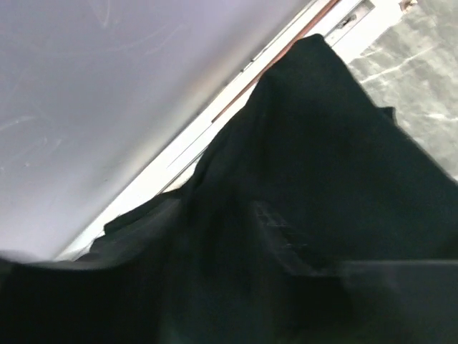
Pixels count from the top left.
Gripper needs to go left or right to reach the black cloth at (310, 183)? Right
